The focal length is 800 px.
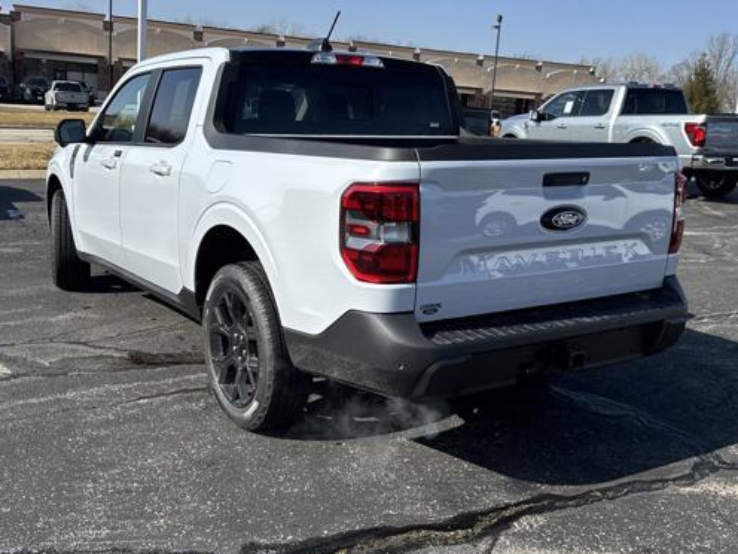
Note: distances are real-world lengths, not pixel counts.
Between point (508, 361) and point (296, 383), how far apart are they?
1.03 m

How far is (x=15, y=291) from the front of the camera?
6.87 metres

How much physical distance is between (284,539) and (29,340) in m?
3.15

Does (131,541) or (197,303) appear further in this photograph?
(197,303)

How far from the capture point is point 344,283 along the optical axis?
324cm

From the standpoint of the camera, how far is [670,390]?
4931mm

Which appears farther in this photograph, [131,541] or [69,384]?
[69,384]

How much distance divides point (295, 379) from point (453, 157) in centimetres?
133

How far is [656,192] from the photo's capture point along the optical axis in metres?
3.91

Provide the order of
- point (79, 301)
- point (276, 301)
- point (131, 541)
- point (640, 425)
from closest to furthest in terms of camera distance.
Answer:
point (131, 541) < point (276, 301) < point (640, 425) < point (79, 301)

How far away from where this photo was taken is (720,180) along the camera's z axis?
15.7 m

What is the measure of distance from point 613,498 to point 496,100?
65412 millimetres

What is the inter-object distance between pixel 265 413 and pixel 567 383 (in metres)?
2.07

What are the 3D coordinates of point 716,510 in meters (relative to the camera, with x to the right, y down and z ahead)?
(1.52, 1.02, 3.50)

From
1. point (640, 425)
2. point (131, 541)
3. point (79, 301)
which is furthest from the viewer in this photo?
point (79, 301)

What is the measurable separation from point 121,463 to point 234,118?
75.2 inches

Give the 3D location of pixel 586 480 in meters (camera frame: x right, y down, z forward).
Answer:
(1.02, 0.95, 3.74)

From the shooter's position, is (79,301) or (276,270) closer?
(276,270)

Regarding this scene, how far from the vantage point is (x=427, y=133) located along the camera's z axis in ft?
17.5

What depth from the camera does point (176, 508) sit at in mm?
3390

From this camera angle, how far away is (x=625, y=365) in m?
5.34

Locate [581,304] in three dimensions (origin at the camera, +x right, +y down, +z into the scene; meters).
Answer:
(1.00, 0.13, 3.77)

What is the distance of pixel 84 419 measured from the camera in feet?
14.0
